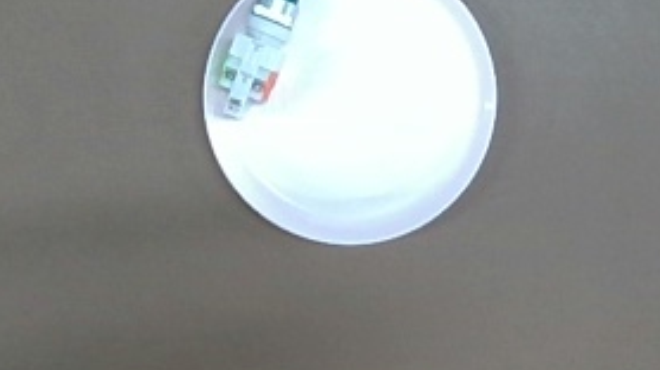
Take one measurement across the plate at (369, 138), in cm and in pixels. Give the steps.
Actual size: about 18.5 cm
Edges: (202, 97), (495, 97)
Size in the image = 495 - 202 = 293 px
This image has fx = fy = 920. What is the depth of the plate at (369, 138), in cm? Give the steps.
Depth = focal length * actual size / size in the image = 920 * 18.5 / 293 = 58.1 cm
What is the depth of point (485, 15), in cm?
58.8
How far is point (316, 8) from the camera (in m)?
0.583
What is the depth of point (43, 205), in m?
0.605
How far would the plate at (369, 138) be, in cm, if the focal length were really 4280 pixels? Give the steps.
Depth = focal length * actual size / size in the image = 4280 * 18.5 / 293 = 270.2 cm
